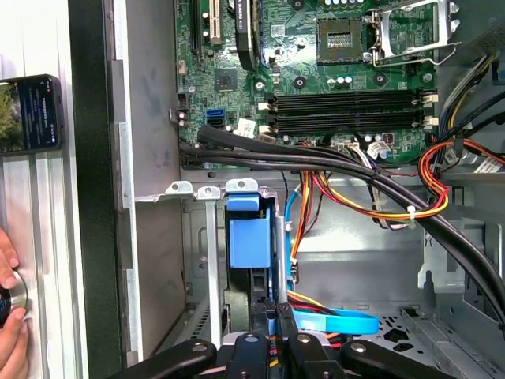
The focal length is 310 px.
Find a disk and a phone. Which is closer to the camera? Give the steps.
Disk: at (251, 245), depth ≈ 16.7 cm
Phone: at (31, 113), depth ≈ 32.7 cm
Comparison: 16.7 < 32.7
Closer to the camera: disk
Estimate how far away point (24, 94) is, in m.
0.327
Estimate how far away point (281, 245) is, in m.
0.177
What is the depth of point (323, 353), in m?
0.099
